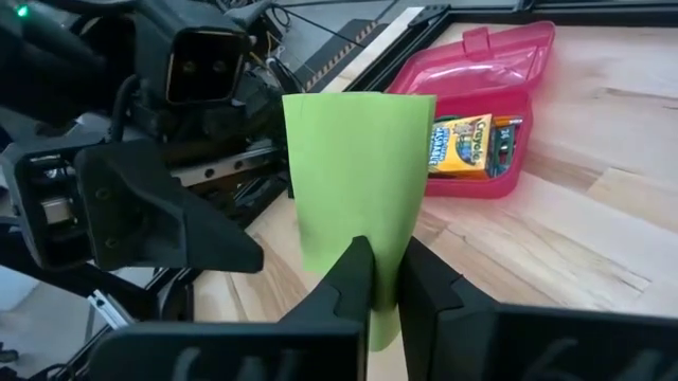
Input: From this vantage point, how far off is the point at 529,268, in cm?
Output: about 30.4 centimetres
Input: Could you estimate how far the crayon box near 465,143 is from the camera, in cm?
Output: about 38.1 centimetres
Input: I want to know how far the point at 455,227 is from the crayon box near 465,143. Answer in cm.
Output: about 9.4 centimetres
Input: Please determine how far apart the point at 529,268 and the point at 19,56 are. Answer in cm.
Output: about 37.8 centimetres
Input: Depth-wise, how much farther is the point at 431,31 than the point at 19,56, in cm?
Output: about 46.8 centimetres
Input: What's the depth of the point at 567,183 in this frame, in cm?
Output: about 33.2 centimetres
